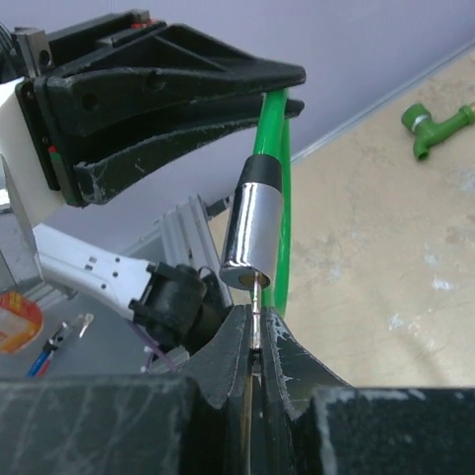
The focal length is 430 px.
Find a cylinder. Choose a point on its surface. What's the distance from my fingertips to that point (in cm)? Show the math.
Where the fingertips would meet: pixel (257, 319), depth ≈ 14.8 cm
Cylinder: pixel (253, 232), depth ≈ 16.7 cm
Forward = object depth − fingertip depth = 16.7 − 14.8 = 1.9 cm
Right of the fingertips ≈ -0.2 cm
Down from the fingertips ≈ -3.1 cm
Total distance = √(forward² + right² + down²) = √(1.9² + (-0.2)² + (-3.1)²) = 3.6 cm
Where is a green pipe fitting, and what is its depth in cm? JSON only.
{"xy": [431, 133], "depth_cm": 59.3}
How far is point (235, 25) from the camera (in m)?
0.623
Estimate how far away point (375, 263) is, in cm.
55.1
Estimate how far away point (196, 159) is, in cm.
75.5
